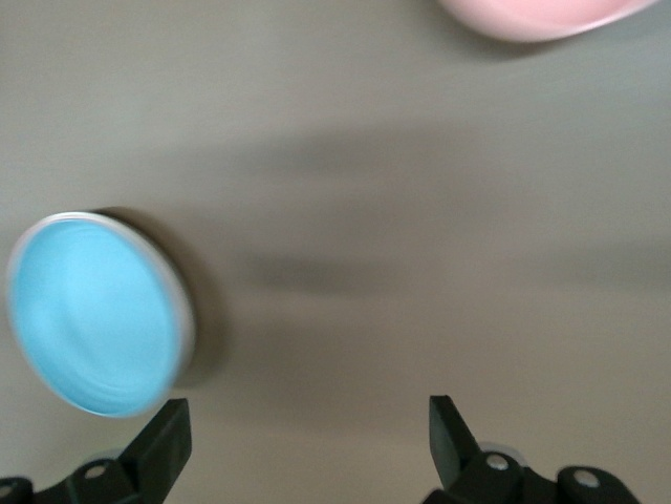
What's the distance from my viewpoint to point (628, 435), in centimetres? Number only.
31.6
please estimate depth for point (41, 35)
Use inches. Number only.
13.8
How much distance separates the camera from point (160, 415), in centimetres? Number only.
13.2
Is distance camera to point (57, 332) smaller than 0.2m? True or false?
false
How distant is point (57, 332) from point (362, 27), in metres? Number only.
0.401
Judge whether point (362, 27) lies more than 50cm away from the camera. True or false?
false
